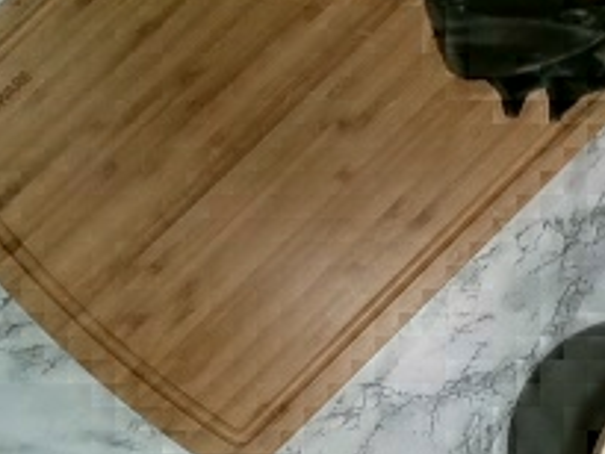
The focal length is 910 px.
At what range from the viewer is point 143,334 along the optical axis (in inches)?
21.07

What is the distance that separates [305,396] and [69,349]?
139mm

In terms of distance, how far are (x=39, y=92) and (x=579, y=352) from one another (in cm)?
34.4

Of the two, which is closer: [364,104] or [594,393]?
[594,393]

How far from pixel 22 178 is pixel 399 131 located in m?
0.221

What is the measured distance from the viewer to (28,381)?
54.2 centimetres

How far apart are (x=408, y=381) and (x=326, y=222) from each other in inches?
4.25

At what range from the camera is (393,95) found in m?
0.533

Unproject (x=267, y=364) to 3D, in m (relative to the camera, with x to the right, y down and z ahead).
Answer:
(-0.021, 0.080, 0.532)

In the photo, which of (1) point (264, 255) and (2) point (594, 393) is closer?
(2) point (594, 393)

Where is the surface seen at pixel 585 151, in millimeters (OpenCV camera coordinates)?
(172, -46, 545)

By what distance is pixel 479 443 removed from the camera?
1.758ft

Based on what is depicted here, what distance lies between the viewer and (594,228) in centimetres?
54.1

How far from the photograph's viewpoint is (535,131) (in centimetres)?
52.8

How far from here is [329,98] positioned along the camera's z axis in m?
0.535

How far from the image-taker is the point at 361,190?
532mm

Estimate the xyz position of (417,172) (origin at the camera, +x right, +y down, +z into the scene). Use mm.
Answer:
(67, -32, 531)

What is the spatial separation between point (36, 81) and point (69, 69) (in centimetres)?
2.0

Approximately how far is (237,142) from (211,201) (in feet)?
0.124

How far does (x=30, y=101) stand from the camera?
21.61 inches

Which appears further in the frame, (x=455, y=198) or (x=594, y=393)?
(x=455, y=198)
